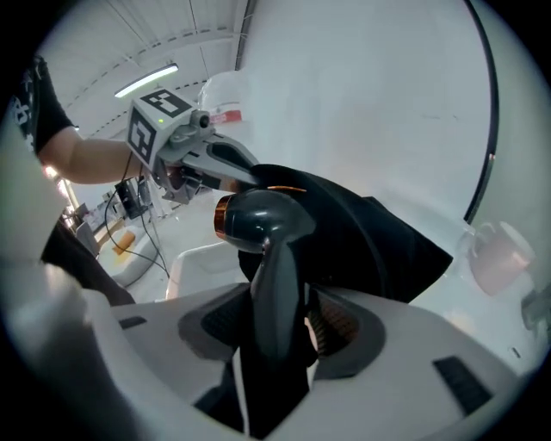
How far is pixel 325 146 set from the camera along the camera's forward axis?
48.7cm

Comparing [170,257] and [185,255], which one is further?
[170,257]

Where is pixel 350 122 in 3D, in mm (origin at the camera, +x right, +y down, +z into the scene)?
(241, -316, 336)

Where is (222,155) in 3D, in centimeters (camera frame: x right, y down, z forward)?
(-8.0, -9.4, 17.2)

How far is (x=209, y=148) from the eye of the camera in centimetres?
14.5

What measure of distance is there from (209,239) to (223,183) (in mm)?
1650

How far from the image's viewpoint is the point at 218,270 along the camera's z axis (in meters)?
0.199

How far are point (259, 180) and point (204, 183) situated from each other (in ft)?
0.224

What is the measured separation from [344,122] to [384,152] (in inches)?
7.18

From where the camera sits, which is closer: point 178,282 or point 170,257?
point 178,282

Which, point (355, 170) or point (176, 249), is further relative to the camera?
point (176, 249)

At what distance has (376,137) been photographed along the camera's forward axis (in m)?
0.276

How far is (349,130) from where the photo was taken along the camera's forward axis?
35.0cm

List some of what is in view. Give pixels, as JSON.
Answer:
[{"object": "dark grey hair dryer", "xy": [257, 217]}]

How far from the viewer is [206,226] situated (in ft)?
5.941

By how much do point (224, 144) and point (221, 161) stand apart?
0.139ft

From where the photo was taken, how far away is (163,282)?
46.67 inches

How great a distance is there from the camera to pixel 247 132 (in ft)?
1.955
